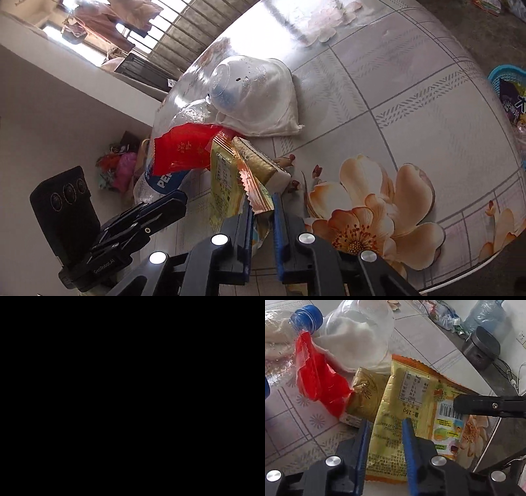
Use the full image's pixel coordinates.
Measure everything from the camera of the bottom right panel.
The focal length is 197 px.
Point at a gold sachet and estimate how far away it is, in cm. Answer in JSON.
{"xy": [365, 394], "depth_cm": 16.7}
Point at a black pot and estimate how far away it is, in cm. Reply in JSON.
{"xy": [481, 347], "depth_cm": 117.1}
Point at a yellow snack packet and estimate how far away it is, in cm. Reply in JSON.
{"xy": [417, 397], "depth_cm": 17.2}
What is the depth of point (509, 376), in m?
1.503
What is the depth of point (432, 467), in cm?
7.7
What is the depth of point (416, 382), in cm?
17.3
